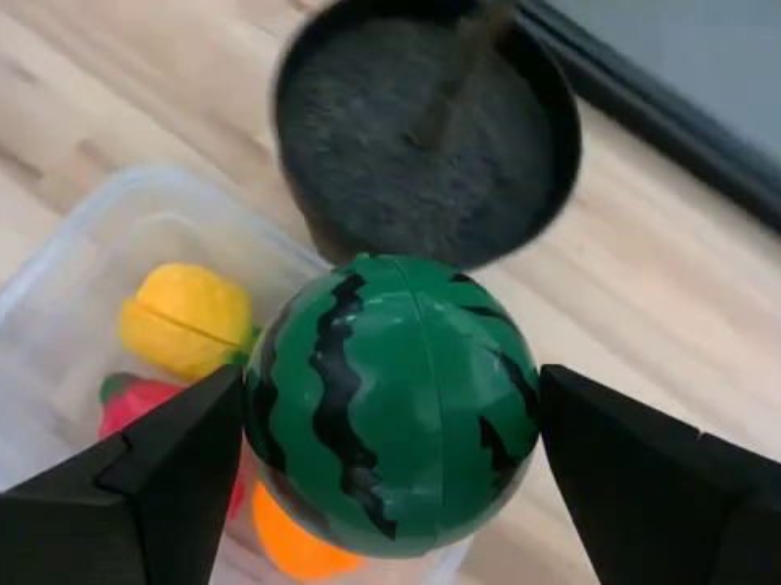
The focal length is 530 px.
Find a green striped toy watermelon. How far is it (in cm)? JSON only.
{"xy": [391, 372], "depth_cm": 9.0}
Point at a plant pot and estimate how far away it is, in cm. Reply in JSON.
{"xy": [506, 137], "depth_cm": 22.4}
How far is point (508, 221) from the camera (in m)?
0.212
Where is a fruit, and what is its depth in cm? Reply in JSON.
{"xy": [184, 322], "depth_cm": 21.7}
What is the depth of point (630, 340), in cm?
30.0
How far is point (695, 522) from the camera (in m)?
0.065
